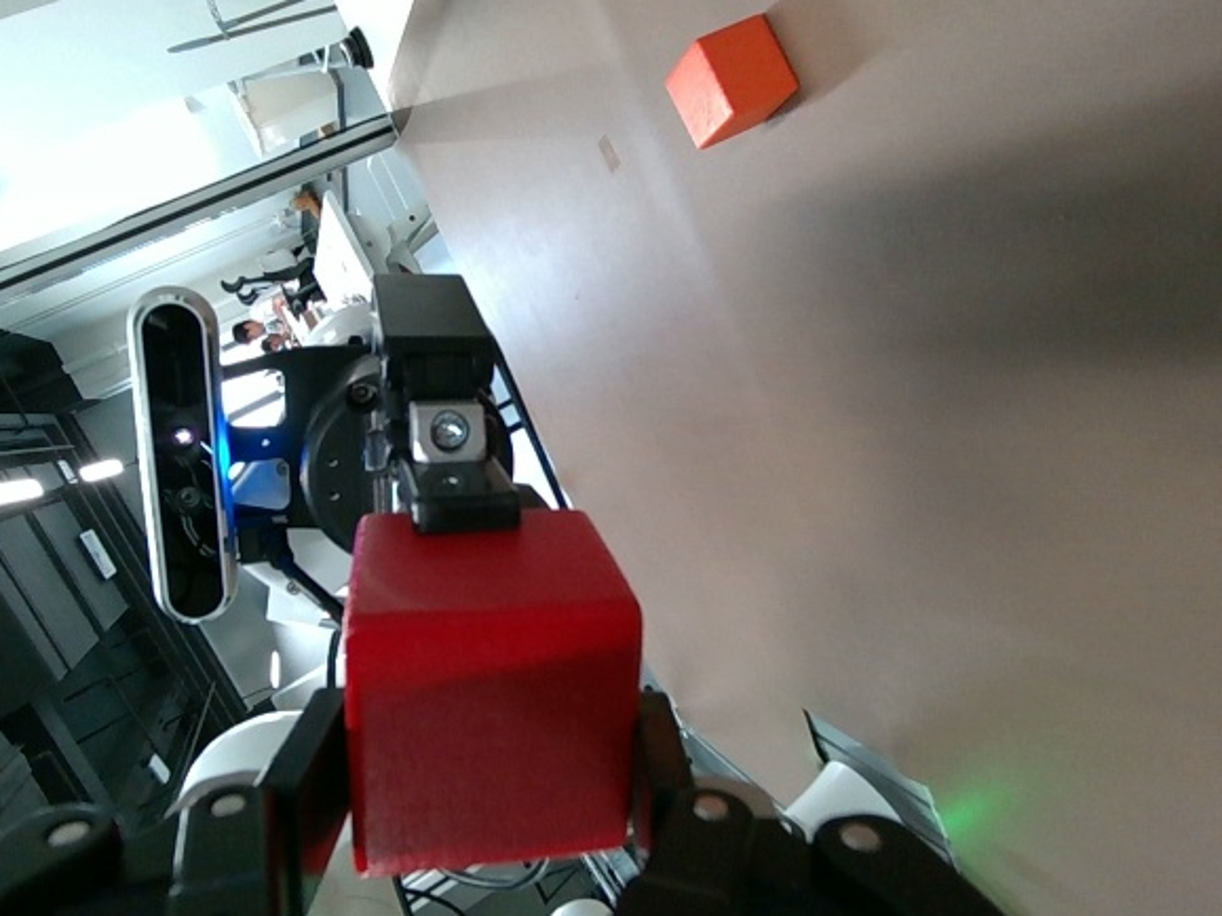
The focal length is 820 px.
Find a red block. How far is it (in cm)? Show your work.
Position in the image: (492, 644)
Edges: (490, 536), (498, 863)
Span in pixels = √((498 - 490)² + (863 - 536)²) = 327 px
Real span ≈ 5.9 cm
Depth = focal length · real span / span in pixels = 820 · 5.9 / 327 = 14.8 cm
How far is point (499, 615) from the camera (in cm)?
13.6
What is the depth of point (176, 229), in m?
1.200
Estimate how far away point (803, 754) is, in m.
0.923
